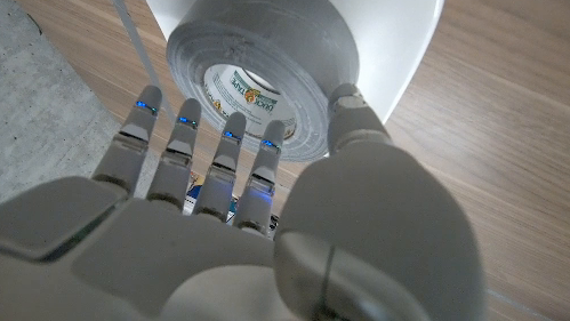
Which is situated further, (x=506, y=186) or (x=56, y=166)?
(x=56, y=166)

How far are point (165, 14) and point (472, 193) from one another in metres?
0.330

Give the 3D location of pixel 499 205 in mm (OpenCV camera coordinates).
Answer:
(204, 40, 273)

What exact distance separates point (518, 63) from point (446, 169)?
0.117 metres

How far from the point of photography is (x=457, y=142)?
0.224 m

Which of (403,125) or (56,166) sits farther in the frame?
(56,166)

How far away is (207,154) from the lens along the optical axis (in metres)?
0.532

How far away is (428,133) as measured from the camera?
8.95 inches

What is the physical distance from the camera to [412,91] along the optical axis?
19.9 cm

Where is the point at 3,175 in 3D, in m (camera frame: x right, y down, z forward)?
(-0.498, 0.024, 0.389)

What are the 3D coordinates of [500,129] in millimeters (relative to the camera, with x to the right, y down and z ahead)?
(150, -20, 199)

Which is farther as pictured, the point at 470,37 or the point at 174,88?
the point at 174,88

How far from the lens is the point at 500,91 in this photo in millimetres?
176

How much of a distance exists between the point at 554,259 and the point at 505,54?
0.923ft

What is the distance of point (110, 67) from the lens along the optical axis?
37.1 cm

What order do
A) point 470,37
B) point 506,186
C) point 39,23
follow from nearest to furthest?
point 470,37
point 506,186
point 39,23

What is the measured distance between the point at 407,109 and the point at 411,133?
1.14 inches

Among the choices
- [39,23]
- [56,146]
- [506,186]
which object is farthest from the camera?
[56,146]

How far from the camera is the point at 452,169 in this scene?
25.4 centimetres

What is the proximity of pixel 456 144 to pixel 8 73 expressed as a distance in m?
0.584

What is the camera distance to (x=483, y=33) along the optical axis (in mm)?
151

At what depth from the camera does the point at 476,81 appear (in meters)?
0.175
